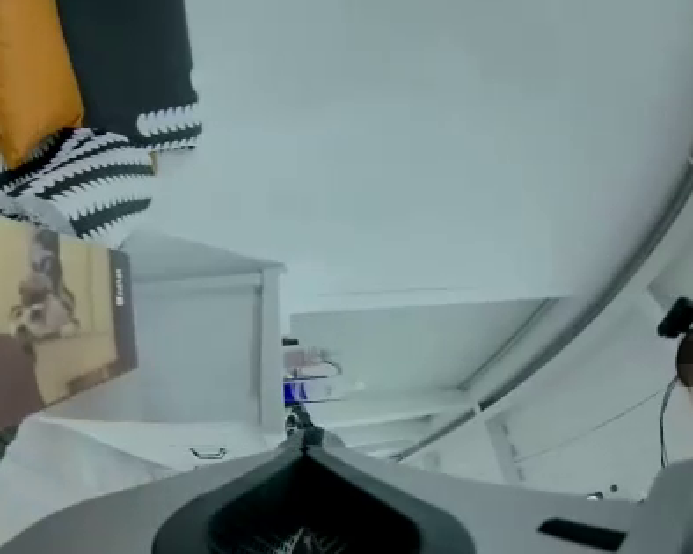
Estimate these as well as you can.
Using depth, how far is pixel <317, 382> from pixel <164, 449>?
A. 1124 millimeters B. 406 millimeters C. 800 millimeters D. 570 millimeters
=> D
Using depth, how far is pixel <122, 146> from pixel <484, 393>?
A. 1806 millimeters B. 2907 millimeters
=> B
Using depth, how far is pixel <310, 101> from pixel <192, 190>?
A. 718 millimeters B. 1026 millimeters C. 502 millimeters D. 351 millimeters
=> D
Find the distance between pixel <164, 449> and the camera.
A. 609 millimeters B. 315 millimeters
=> A
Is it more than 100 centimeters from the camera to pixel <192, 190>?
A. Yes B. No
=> B
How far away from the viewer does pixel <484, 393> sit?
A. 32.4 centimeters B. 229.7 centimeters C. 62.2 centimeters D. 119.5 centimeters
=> B
